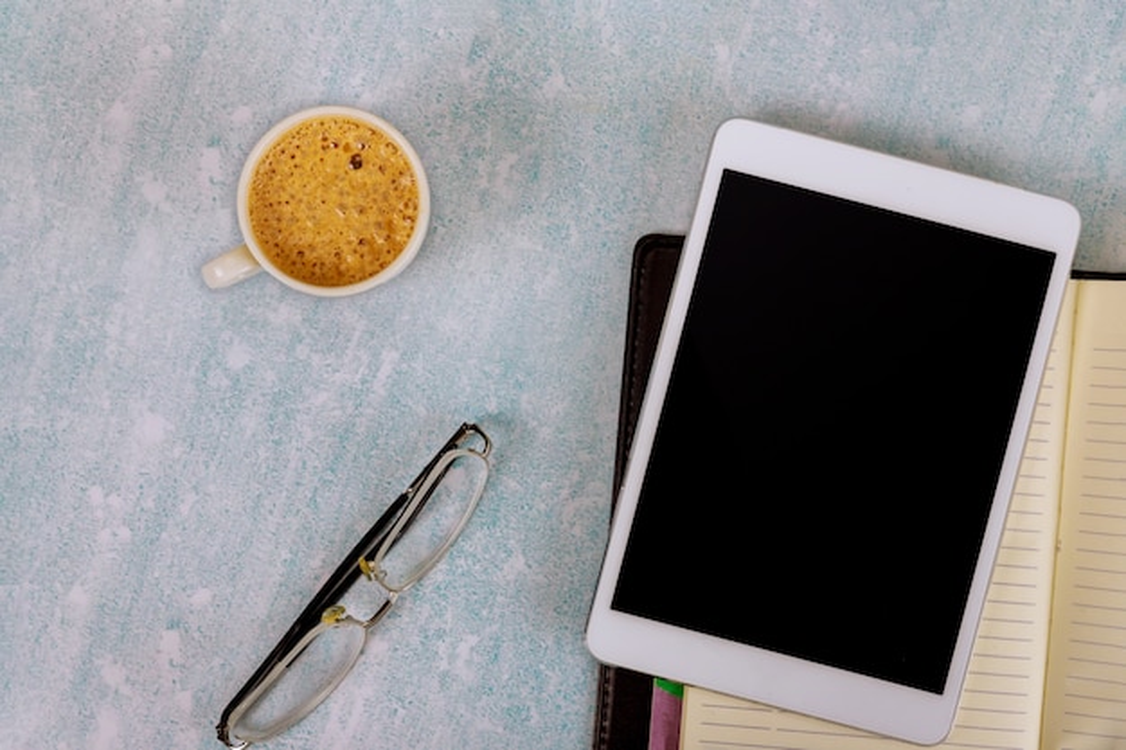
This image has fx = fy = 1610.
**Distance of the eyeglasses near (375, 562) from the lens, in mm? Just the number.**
574

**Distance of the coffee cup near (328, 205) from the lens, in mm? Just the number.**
566

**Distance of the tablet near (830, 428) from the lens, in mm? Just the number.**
548

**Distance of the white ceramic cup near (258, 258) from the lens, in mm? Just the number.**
555

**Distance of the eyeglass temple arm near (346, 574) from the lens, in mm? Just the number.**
576

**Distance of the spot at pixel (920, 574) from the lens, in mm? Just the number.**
545

